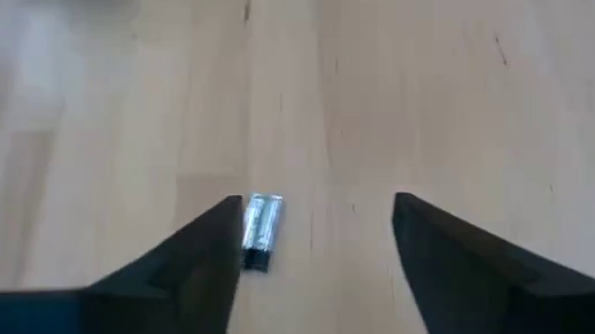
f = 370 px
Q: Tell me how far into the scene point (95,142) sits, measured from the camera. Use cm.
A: 24.5 cm.
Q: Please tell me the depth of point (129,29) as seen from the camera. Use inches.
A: 10.8 in.
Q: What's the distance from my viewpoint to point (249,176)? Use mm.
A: 224 mm.
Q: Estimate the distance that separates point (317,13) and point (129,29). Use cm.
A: 14.3 cm.
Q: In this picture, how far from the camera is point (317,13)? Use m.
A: 0.259 m.
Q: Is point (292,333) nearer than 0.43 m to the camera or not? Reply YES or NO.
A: YES.
